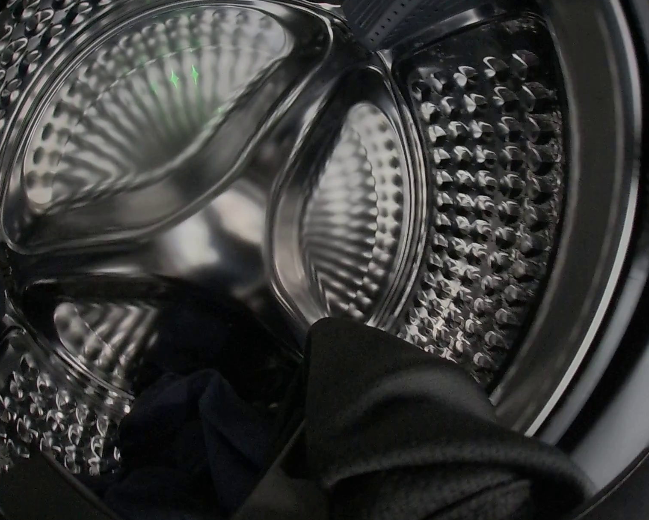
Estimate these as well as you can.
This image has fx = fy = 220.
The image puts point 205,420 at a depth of 13.9 cm.
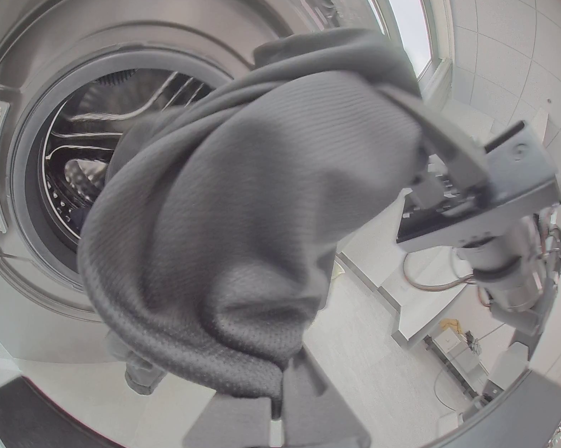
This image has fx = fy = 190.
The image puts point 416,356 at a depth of 131.7 cm.
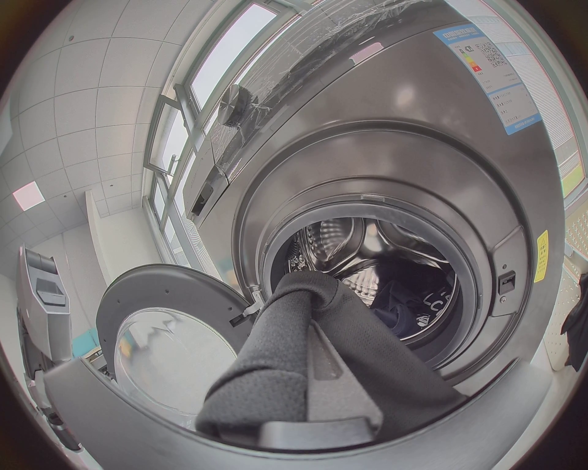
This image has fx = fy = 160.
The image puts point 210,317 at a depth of 26.0 cm.
